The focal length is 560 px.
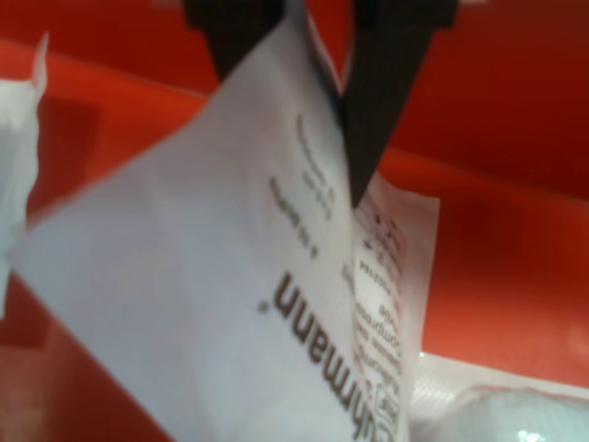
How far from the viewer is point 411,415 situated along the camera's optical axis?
0.109 m

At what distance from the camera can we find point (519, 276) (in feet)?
0.407

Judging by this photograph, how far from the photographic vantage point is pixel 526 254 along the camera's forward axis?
127 mm

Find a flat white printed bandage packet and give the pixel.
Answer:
[248,305]

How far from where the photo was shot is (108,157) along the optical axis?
0.143 m

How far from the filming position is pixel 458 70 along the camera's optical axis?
0.388ft

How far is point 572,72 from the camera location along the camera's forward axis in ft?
0.359

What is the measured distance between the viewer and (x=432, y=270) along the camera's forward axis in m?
0.125

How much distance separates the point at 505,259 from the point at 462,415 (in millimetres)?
37

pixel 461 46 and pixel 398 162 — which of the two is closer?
pixel 461 46

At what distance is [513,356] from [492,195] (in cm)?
4.0

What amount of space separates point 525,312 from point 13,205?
0.113 m

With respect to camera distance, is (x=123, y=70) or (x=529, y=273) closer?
(x=529, y=273)

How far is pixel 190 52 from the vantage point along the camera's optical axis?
0.143 meters

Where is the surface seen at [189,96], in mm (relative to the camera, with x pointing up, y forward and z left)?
(33, 154, 29)

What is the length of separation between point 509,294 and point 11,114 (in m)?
0.123

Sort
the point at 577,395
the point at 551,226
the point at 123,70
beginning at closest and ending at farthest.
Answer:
the point at 577,395, the point at 551,226, the point at 123,70

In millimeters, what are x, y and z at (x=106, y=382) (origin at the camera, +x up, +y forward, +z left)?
(-33, 111, 37)
